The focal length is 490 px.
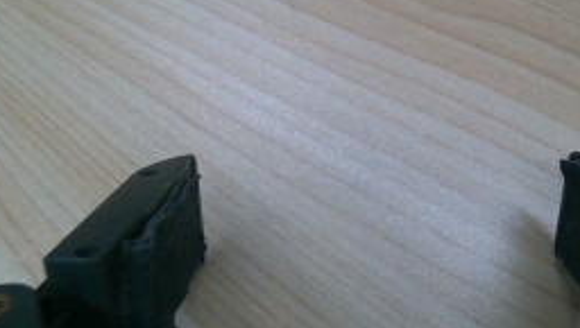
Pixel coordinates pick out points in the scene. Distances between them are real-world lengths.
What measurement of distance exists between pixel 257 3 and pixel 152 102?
0.043 metres

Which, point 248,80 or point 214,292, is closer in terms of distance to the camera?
point 214,292

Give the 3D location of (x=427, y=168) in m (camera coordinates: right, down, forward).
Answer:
(0.034, 0.001, 0.119)

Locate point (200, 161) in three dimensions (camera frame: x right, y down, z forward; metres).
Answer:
(-0.022, -0.001, 0.125)

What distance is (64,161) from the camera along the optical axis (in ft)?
0.419

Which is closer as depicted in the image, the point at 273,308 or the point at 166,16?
the point at 273,308

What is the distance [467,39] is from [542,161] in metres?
0.041

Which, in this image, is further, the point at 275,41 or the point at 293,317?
the point at 275,41

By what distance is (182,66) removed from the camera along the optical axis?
0.138 metres

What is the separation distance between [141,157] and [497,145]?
89 millimetres

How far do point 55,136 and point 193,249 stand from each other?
0.064m

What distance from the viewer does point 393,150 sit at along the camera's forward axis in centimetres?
12.2

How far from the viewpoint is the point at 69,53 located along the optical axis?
14.3 centimetres

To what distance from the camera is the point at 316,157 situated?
123mm

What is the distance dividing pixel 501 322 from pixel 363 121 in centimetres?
5.8

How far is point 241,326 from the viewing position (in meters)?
0.107

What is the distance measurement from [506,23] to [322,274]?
89 mm

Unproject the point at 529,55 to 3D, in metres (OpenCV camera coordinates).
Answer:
(0.067, -0.030, 0.130)

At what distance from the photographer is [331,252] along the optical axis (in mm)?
112

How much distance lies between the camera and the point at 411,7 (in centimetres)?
14.1

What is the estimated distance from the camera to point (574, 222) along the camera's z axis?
0.274ft
